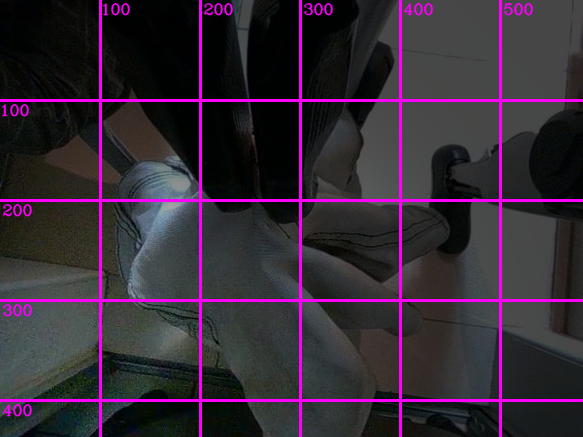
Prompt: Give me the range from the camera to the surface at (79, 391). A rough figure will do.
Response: About 571 millimetres.

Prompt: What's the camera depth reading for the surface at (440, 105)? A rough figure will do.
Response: About 682 millimetres.

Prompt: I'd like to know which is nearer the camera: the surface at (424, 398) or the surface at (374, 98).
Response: The surface at (374, 98).

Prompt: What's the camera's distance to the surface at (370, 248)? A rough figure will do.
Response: About 143 millimetres.

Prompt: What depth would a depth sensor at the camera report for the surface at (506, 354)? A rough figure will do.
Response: About 598 millimetres.

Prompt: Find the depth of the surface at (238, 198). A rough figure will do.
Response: About 88 millimetres.

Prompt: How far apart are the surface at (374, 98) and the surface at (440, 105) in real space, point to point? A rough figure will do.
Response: About 408 millimetres.

